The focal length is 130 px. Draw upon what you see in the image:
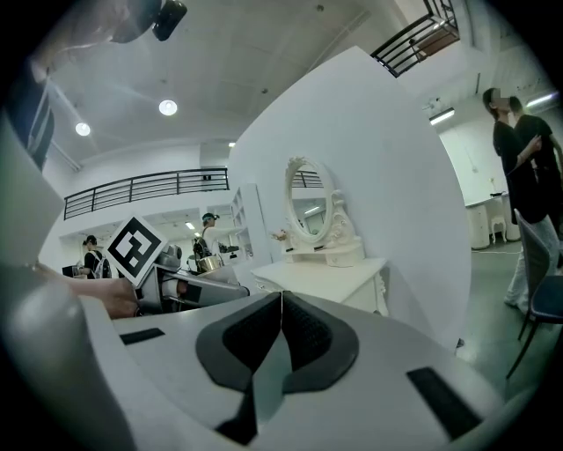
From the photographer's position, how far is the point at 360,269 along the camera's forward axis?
554 millimetres

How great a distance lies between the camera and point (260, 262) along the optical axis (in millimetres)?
1816

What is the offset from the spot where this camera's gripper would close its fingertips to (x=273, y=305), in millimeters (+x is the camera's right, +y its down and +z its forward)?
(0, 8, -14)

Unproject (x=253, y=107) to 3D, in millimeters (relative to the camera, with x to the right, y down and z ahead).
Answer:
(-998, -4135, 3723)

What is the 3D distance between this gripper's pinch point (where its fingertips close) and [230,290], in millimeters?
79

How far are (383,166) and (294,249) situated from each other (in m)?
0.942

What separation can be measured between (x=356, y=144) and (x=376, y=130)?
13.7 centimetres

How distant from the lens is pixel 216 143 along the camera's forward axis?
14.391 feet

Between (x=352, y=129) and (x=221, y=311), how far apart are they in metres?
0.956

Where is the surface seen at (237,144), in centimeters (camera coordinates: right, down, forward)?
(-106.9, -191.4, 278.5)

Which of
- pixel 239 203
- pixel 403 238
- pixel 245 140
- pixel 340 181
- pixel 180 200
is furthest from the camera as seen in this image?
pixel 180 200

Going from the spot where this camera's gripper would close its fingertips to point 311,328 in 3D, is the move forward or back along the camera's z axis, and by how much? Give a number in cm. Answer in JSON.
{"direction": "back", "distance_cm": 4.0}

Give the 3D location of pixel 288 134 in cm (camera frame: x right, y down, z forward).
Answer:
(6.6, -88.8, 114.6)

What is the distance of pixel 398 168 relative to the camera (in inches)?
19.02

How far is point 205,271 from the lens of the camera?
169 mm

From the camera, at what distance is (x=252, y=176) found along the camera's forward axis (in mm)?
2080

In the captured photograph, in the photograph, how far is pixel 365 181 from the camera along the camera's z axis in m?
0.646

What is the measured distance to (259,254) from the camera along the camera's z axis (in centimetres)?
182.4

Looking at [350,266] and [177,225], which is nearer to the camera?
[350,266]

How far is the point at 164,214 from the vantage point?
128.39 inches

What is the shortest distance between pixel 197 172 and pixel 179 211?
150.4 cm

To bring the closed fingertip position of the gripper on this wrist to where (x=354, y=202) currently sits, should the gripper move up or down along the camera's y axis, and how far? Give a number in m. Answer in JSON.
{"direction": "up", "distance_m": 0.193}

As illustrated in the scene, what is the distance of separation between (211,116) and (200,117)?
0.394m

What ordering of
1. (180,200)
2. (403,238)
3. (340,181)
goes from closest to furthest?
(403,238) → (340,181) → (180,200)

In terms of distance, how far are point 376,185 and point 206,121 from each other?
552.8 centimetres

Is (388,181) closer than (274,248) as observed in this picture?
Yes
